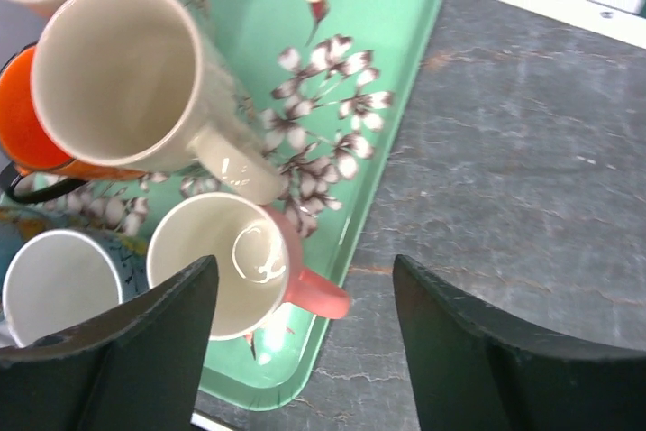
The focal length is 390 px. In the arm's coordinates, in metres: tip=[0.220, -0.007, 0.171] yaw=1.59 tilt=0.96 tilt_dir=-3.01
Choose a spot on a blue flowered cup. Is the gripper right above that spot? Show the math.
Blue flowered cup: at (77, 270)
Spot straight below the gripper: (338, 255)
Offset right in the picture: about -0.177 m
Offset up in the picture: about -0.010 m
Picture right, in the arm's axes = (cos(yaw), sin(yaw)) = (cos(1.59), sin(1.59)) = (-0.019, 1.000)
Picture up, in the arm's axes = (-sin(yaw), cos(yaw)) = (-1.000, -0.019)
Move = offset right * picture right + offset up * picture up = -0.177 * (-0.019, 1.000) + (-0.010) * (-1.000, -0.019) = (0.013, -0.177) m
Goal = tip + move = (0.220, -0.007) + (0.013, -0.177) = (0.233, -0.184) m
Length of the move = sqrt(0.013^2 + (-0.177)^2) = 0.177 m
Lined up (within 0.02 m)? 0.177 >= 0.02, so no
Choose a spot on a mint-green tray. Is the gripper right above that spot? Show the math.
Mint-green tray: at (368, 35)
Spot straight below the gripper: (338, 255)
Offset right in the picture: about 0.025 m
Offset up in the picture: about 0.174 m
Picture right, in the arm's axes = (cos(yaw), sin(yaw)) = (cos(1.59), sin(1.59)) = (-0.019, 1.000)
Picture up, in the arm's axes = (-sin(yaw), cos(yaw)) = (-1.000, -0.019)
Move = offset right * picture right + offset up * picture up = 0.025 * (-0.019, 1.000) + 0.174 * (-1.000, -0.019) = (-0.174, 0.022) m
Goal = tip + move = (0.220, -0.007) + (-0.174, 0.022) = (0.046, 0.015) m
Length of the move = sqrt((-0.174)^2 + 0.022^2) = 0.175 m
Lined up (within 0.02 m)? 0.175 >= 0.02, so no
